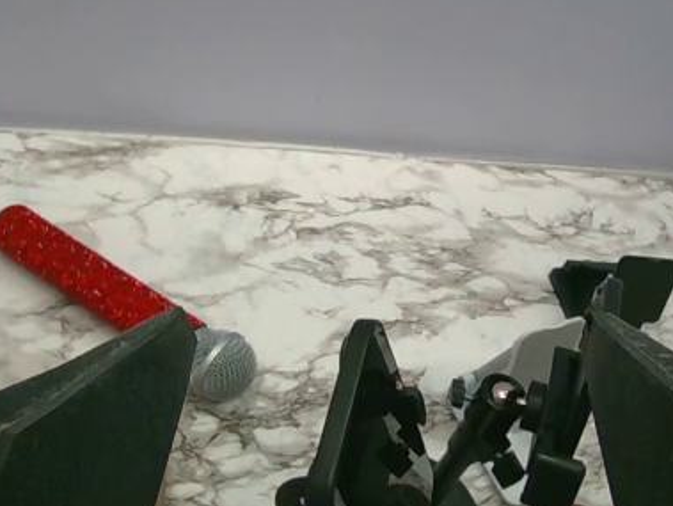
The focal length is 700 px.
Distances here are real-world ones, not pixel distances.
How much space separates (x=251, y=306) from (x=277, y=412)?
103mm

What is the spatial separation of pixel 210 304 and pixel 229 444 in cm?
12.8

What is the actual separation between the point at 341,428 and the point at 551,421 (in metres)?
0.163

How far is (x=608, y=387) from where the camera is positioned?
0.418 ft

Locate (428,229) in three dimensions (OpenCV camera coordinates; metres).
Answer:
(0.096, -0.024, 0.714)

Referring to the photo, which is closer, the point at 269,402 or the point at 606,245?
the point at 269,402

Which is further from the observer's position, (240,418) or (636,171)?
(636,171)

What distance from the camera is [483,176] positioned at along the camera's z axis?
0.804 metres

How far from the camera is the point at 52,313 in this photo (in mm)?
549

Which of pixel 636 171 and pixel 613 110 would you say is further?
pixel 636 171

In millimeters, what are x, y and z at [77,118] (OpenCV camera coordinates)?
(-248, -130, 697)

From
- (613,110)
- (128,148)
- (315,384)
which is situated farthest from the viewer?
(613,110)

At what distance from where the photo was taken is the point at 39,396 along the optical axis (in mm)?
102

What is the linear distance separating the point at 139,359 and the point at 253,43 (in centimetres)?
58.9

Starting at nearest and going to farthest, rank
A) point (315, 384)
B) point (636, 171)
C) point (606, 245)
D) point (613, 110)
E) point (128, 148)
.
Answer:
point (315, 384) → point (128, 148) → point (606, 245) → point (613, 110) → point (636, 171)

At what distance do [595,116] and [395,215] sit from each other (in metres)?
0.303

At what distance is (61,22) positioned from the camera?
62.6 cm

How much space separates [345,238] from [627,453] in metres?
0.566

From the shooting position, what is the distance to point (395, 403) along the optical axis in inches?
10.72

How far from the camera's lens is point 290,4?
649mm

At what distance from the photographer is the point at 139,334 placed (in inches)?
5.19

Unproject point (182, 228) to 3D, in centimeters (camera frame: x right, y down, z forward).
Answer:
(-13.6, -2.2, 64.1)

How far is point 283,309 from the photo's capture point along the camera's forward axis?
1.966 feet
